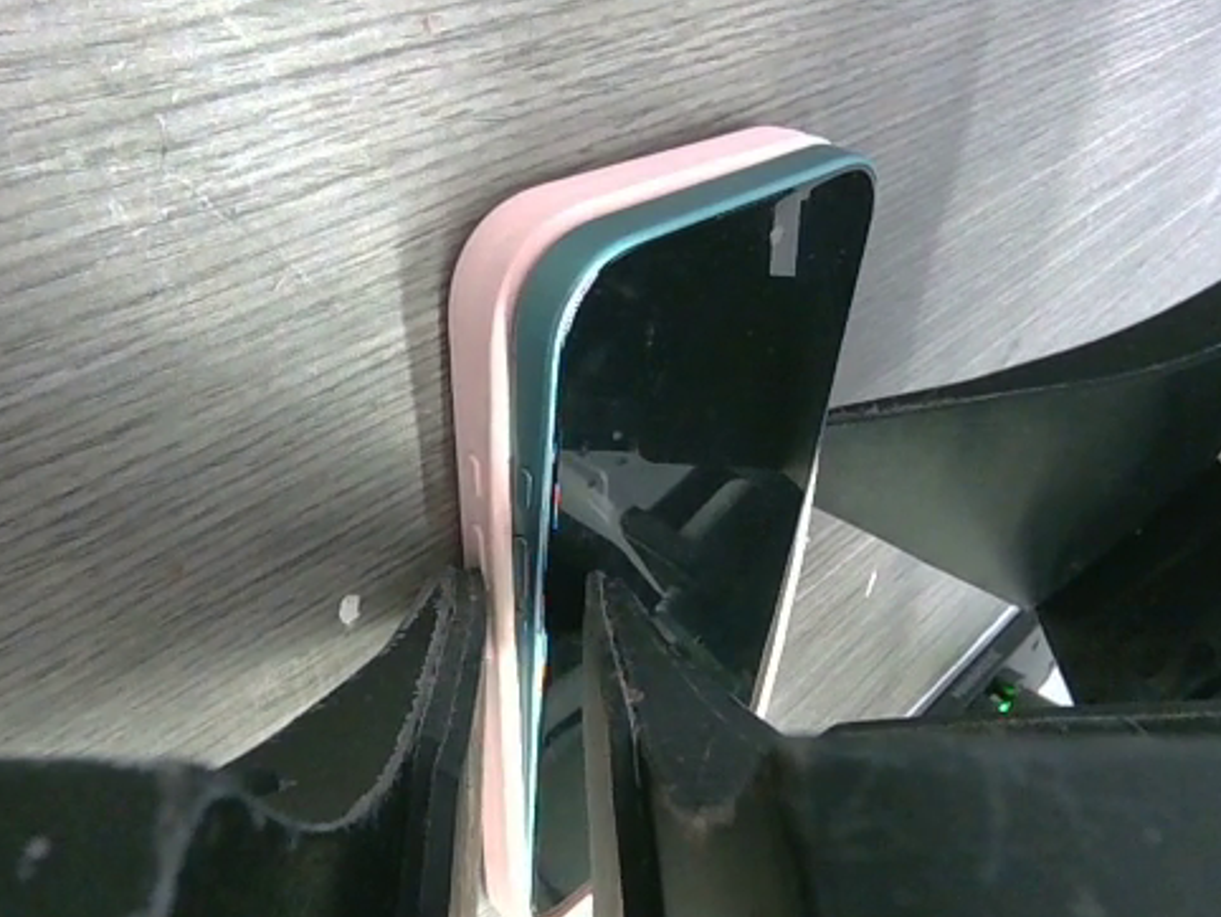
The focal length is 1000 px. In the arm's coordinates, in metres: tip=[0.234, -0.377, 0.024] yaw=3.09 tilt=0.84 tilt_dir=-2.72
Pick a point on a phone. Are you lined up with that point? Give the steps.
Phone: at (649, 305)
Spot straight below the gripper: (532, 590)
Error right in the image ≈ 0.012 m
Error up in the image ≈ 0.045 m
Image right, in the arm's axes = (cos(yaw), sin(yaw)) = (cos(3.09), sin(3.09)) = (-0.999, 0.052)
Image up, in the arm's axes = (-sin(yaw), cos(yaw)) = (-0.052, -0.999)
Move = error right · image right + error up · image up = 0.012 · (-0.999, 0.052) + 0.045 · (-0.052, -0.999) = (-0.014, -0.044) m
Target = tip + move = (0.234, -0.377) + (-0.014, -0.044) = (0.220, -0.421) m
Distance to move = √((-0.014)² + (-0.044)²) = 0.046 m
Lined up (within 0.02 m)? 0.046 ≥ 0.02, so no
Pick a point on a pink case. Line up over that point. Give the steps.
Pink case: at (538, 216)
Spot straight below the gripper: (532, 590)
Error right in the image ≈ 0.001 m
Error up in the image ≈ 0.056 m
Image right, in the arm's axes = (cos(yaw), sin(yaw)) = (cos(3.09), sin(3.09)) = (-0.999, 0.052)
Image up, in the arm's axes = (-sin(yaw), cos(yaw)) = (-0.052, -0.999)
Move = error right · image right + error up · image up = 0.001 · (-0.999, 0.052) + 0.056 · (-0.052, -0.999) = (-0.004, -0.056) m
Target = tip + move = (0.234, -0.377) + (-0.004, -0.056) = (0.230, -0.433) m
Distance to move = √((-0.004)² + (-0.056)²) = 0.056 m
Lined up before the move (within 0.02 m)? 0.056 ≥ 0.02, so no
